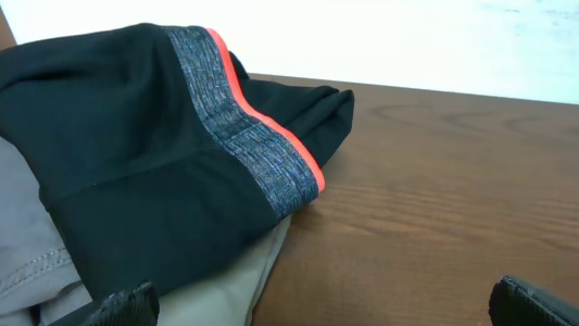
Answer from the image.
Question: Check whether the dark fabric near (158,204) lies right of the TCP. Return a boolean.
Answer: false

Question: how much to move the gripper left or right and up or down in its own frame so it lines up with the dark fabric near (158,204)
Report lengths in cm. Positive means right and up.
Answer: [-9.1, -2.9]

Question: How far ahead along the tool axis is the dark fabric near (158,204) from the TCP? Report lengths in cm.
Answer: 9.3

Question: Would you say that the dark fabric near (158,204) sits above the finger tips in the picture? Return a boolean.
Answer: true

